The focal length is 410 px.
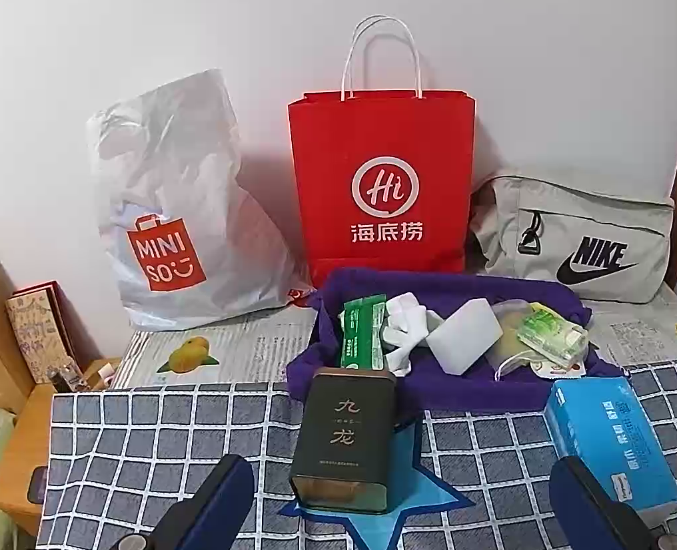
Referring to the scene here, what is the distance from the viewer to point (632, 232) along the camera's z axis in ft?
1.657

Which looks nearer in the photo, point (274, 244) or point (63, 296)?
point (274, 244)

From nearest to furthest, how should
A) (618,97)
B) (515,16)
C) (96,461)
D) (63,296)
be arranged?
(96,461) < (515,16) < (618,97) < (63,296)

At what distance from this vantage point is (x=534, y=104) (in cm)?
57.2

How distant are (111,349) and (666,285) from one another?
3.734 ft

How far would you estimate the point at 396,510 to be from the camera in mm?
307

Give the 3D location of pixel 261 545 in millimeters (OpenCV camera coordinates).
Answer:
(-74, 222, 287)

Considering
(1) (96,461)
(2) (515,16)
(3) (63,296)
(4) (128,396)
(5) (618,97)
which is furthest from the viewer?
(3) (63,296)

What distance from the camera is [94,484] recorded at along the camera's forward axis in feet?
1.113

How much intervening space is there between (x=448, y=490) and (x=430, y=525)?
0.039 metres

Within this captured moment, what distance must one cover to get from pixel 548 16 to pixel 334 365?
0.613 meters

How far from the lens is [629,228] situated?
507 mm

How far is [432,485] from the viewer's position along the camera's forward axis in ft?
1.065

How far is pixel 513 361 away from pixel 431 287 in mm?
177

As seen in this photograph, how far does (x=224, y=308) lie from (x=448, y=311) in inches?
11.72

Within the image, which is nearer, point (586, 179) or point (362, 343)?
point (362, 343)

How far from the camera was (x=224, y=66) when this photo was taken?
1.795 ft

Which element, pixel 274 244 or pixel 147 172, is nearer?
pixel 147 172

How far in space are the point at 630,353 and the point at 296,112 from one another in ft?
1.753

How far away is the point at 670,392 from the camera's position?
36.2 cm

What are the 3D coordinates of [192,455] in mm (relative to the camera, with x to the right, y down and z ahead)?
(-156, 176, 372)

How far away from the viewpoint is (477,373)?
16.94 inches

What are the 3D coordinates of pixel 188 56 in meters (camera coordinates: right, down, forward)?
(-0.236, -0.341, 0.534)
